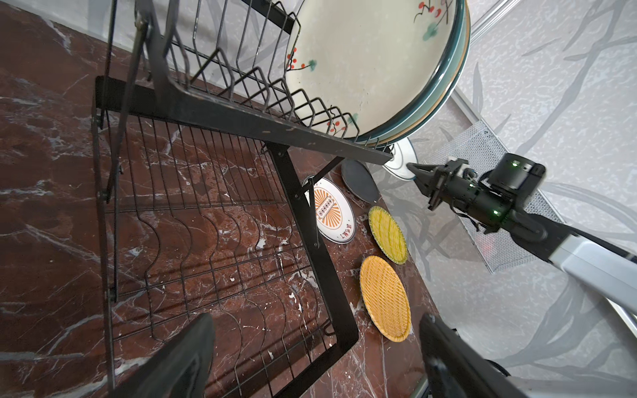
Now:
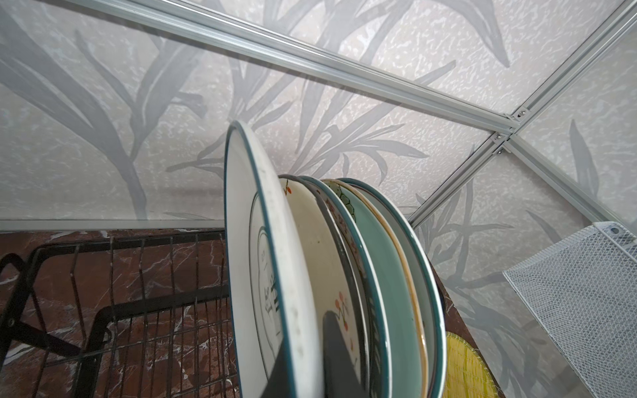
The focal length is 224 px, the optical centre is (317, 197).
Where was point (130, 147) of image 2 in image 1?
out of view
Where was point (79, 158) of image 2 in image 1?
out of view
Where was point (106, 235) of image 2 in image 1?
[50, 25]
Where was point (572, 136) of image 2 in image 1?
[475, 74]
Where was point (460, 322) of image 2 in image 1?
[384, 205]
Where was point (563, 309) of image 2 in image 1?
hidden
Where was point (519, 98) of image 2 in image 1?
hidden
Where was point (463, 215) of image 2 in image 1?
hidden
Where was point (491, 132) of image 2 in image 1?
hidden
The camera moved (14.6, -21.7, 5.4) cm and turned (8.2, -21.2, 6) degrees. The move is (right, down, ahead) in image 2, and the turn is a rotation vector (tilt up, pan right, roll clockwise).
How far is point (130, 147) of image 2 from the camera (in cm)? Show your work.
Match in image 1: out of view, so can't triangulate
Depth by eye: about 37.7 cm
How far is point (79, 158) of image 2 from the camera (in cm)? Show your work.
Match in image 1: out of view, so can't triangulate
Depth by eye: about 36.8 cm
